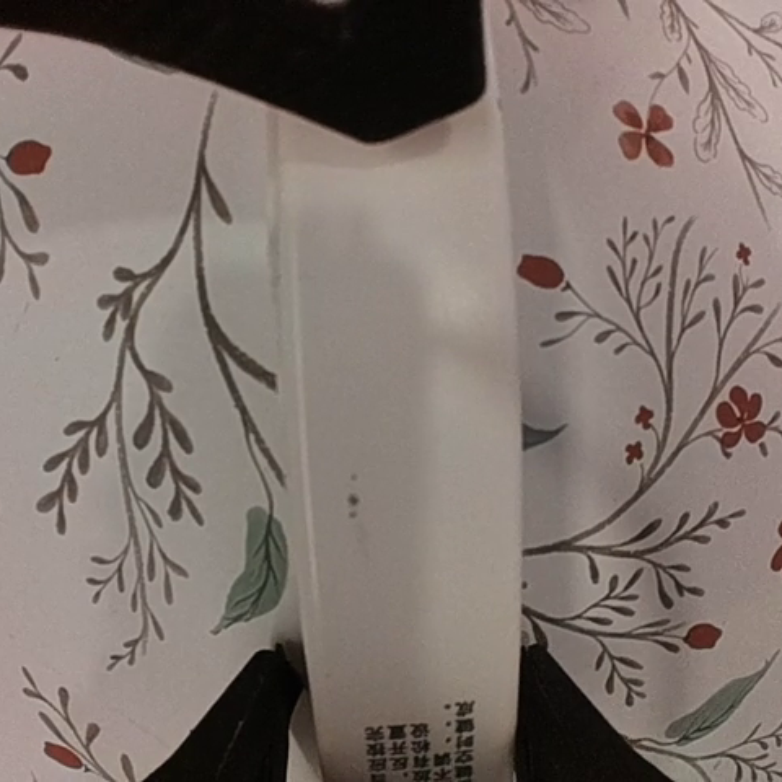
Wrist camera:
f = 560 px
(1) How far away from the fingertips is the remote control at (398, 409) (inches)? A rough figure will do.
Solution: From the fingertips, the distance to the remote control at (398, 409) comes to 2 inches.
